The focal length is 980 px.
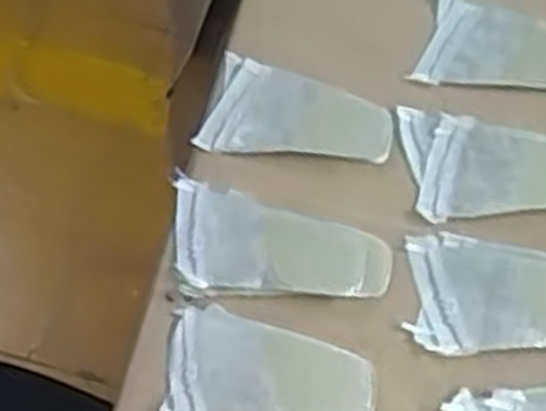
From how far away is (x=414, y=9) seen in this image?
1.919 feet

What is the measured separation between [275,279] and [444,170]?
0.115m

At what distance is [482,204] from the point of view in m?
0.513

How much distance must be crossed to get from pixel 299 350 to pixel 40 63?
3.423 ft

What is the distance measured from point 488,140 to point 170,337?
0.198m

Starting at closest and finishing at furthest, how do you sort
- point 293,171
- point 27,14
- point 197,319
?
point 197,319 < point 293,171 < point 27,14

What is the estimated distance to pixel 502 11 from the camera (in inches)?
22.83

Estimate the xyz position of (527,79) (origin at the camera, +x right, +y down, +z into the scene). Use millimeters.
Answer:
(137, -69, 558)

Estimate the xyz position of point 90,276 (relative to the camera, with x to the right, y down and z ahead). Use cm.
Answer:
(-24.4, 9.5, 129.2)

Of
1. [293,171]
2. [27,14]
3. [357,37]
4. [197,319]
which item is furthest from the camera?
[27,14]

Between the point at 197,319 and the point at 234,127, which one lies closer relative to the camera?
the point at 197,319

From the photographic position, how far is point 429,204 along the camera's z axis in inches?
20.23

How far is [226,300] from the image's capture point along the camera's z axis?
18.64 inches

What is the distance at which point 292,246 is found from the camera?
482 millimetres

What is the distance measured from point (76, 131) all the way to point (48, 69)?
0.372ft

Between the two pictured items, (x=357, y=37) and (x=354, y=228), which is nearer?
(x=354, y=228)

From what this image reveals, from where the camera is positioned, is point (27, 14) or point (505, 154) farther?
point (27, 14)

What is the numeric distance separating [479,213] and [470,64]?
0.308 feet

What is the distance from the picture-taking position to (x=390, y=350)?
471 millimetres

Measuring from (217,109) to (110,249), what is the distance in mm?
801

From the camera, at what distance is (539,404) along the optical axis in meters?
0.456

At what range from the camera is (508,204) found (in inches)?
20.23

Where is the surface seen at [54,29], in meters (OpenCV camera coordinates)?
(-0.324, -0.262, 1.426)
